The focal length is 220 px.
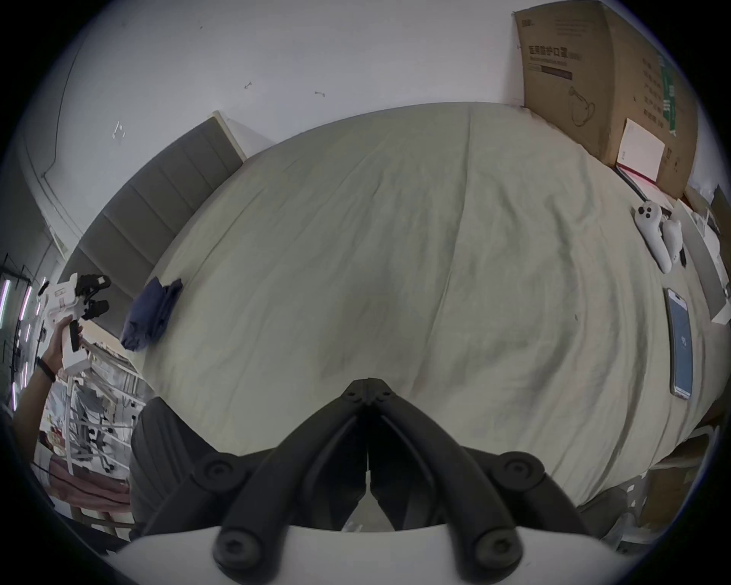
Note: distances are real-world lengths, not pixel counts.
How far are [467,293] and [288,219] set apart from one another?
0.30 m

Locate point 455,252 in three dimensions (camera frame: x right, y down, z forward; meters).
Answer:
(0.093, -0.041, 0.209)

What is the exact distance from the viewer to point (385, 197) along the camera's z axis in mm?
295

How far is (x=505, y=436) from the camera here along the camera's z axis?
4.36 inches

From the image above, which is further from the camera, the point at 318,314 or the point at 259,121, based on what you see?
the point at 259,121

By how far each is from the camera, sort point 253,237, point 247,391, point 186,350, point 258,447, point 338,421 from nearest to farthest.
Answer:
point 338,421 < point 258,447 < point 247,391 < point 186,350 < point 253,237

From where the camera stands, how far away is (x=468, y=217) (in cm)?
23.0

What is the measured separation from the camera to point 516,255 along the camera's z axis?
0.19 metres

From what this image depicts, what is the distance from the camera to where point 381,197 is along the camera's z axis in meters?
0.30

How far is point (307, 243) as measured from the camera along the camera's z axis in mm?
285

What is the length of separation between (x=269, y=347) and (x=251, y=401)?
6.0cm

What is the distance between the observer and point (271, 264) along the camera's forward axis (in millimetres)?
286

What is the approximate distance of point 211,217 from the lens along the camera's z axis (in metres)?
0.54

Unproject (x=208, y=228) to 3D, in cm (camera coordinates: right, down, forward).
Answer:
(-44.3, -18.1, 48.8)

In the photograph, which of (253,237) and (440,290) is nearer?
(440,290)

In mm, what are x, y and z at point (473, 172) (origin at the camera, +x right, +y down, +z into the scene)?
(170, -190, 281)

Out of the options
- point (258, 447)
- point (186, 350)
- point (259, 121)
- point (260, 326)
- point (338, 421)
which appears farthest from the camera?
point (259, 121)

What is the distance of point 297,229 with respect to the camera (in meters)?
0.32

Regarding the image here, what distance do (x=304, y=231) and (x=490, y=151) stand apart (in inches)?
14.94

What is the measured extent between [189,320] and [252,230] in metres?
0.20

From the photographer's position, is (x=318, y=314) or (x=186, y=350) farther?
(x=186, y=350)

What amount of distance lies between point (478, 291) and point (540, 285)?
0.218 feet

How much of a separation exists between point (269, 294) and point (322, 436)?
0.22 m
